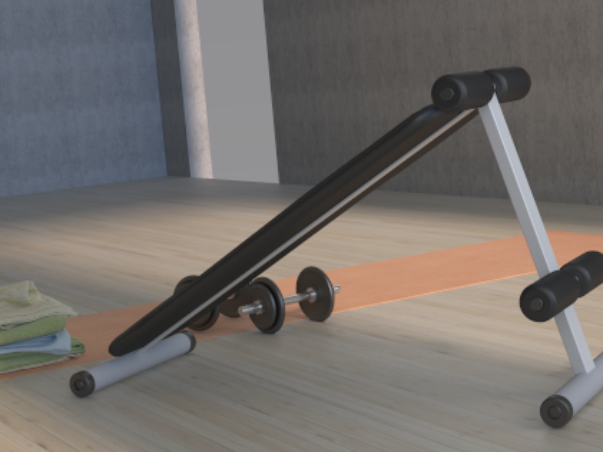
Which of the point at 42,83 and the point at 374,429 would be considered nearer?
the point at 374,429

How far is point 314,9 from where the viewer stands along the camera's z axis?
26.7 ft

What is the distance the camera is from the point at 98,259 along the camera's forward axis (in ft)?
19.0

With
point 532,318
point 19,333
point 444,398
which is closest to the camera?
point 532,318

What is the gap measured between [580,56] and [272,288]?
2895 mm

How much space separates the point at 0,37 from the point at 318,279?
254 inches

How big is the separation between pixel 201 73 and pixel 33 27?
1.35 meters

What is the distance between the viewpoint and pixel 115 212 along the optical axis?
7856 mm

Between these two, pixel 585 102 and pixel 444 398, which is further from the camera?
pixel 585 102

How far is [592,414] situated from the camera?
2734mm

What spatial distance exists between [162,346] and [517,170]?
120 centimetres

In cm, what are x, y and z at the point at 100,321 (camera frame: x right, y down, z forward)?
(-67, 32, 428)

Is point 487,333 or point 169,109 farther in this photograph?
point 169,109

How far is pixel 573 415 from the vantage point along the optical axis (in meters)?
2.68

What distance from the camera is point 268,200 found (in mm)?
7730

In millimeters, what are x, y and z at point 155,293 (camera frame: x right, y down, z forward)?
(-544, 252, 4739)

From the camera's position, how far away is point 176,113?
10.2 m

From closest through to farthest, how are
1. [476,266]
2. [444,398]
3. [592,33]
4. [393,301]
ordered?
[444,398] < [393,301] < [476,266] < [592,33]

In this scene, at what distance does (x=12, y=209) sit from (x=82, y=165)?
1509 millimetres

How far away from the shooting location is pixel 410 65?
732 cm

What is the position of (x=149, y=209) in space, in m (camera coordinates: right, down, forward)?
(-0.94, -0.10, 7.85)

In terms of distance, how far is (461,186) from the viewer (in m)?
7.06

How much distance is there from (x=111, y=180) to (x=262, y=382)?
717 cm
